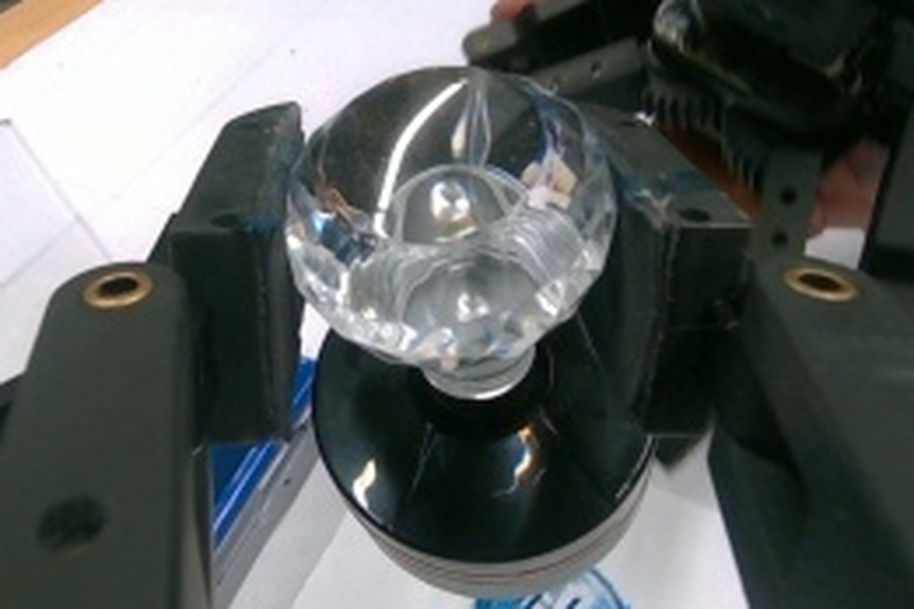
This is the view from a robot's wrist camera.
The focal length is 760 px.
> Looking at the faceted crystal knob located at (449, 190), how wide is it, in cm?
3.9 cm
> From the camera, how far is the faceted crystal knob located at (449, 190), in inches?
3.6 in
